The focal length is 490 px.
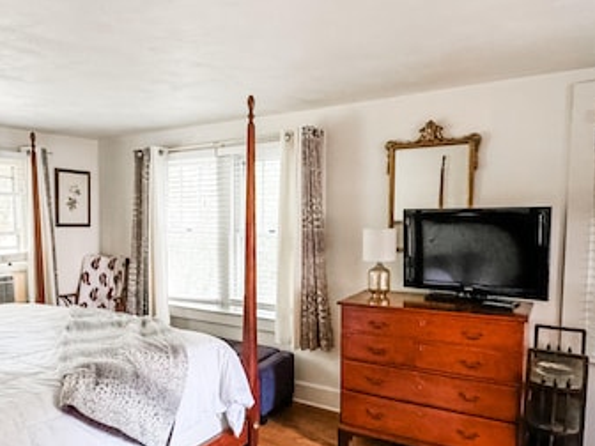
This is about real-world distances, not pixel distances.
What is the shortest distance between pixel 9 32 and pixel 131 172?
9.21 feet

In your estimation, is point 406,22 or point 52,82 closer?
point 406,22

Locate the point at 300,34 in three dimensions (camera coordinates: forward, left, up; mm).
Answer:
(2276, 7, 838)

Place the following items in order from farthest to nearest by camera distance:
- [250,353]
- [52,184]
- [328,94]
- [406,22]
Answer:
1. [52,184]
2. [328,94]
3. [250,353]
4. [406,22]

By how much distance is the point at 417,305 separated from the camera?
2.99 metres

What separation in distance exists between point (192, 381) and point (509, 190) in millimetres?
2288

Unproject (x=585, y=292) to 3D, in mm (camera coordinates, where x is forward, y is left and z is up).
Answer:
(3108, -1646, -424)

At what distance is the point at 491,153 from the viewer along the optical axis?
3.34 m

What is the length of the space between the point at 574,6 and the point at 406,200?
157 cm

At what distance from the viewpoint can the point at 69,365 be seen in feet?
6.45

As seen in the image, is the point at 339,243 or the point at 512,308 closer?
the point at 512,308

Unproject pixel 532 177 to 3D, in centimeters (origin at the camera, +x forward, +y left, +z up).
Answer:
(325, -139, 26)

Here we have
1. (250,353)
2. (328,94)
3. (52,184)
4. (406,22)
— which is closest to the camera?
(406,22)

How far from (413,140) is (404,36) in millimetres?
1225

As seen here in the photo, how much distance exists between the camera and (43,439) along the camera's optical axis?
5.11 feet

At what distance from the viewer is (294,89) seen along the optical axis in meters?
3.24

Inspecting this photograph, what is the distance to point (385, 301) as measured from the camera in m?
3.10

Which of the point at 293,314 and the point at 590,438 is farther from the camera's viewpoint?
the point at 293,314

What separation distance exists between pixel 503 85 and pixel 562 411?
6.30 ft

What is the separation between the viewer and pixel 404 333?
294 centimetres

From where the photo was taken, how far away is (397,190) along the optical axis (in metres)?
3.55

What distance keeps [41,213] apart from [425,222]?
127 inches

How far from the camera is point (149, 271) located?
175 inches
